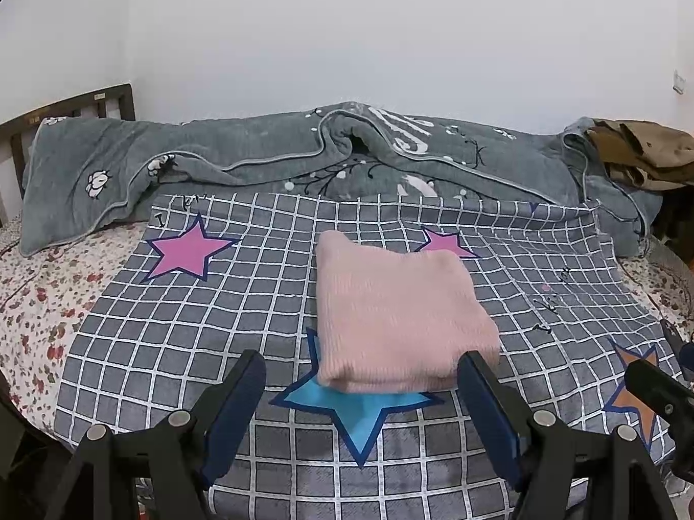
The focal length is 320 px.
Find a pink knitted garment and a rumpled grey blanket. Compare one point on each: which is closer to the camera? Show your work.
Pink knitted garment: pixel (391, 314), depth ≈ 32.2 cm
Rumpled grey blanket: pixel (315, 158), depth ≈ 62.3 cm
Depths: 32.2 < 62.3
Closer: pink knitted garment
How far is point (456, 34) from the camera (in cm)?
73.7
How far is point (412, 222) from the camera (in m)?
0.624
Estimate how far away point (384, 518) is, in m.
0.229
